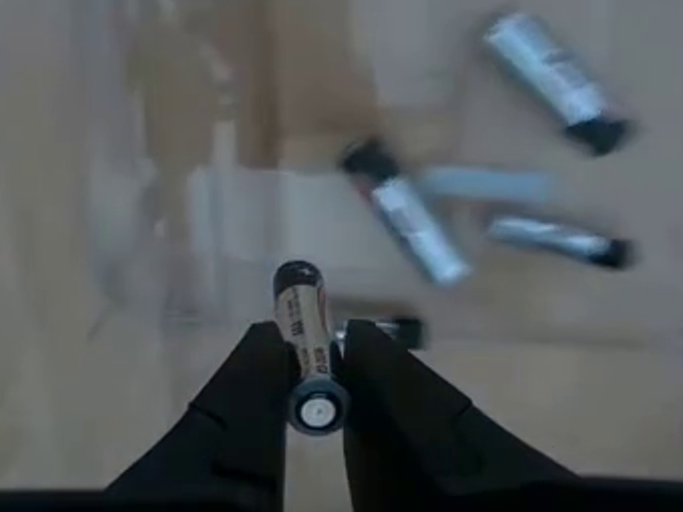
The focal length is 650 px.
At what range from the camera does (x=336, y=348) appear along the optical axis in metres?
0.097

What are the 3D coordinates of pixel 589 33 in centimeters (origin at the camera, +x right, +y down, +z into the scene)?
(6.8, -6.2, 19.2)

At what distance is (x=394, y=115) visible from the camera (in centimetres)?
19.5

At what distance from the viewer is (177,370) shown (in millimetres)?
217

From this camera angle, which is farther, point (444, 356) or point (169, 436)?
point (444, 356)

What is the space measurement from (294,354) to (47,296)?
5.67 inches

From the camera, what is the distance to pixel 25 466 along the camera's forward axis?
8.88 inches

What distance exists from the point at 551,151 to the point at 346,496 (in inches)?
5.34

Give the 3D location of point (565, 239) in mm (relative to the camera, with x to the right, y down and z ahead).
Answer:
(66, -5, 208)

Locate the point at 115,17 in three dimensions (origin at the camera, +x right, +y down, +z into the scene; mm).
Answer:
(-65, -69, 178)

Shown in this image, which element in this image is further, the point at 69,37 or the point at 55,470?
the point at 55,470

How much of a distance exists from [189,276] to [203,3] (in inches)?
3.28

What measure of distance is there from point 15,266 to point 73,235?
0.076ft

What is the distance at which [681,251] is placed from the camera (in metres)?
0.217

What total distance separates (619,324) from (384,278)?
0.250 feet

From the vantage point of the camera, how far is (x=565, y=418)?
9.21 inches

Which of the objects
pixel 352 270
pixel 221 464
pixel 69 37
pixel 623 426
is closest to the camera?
pixel 221 464

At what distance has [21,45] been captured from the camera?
17.8 centimetres

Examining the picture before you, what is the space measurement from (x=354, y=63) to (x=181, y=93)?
5.1 centimetres

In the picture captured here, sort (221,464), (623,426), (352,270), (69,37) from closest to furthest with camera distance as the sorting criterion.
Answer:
(221,464), (69,37), (352,270), (623,426)

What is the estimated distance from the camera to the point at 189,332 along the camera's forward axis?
21.3cm

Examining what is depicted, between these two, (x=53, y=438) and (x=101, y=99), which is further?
(x=53, y=438)

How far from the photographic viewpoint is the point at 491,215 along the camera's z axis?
0.682ft
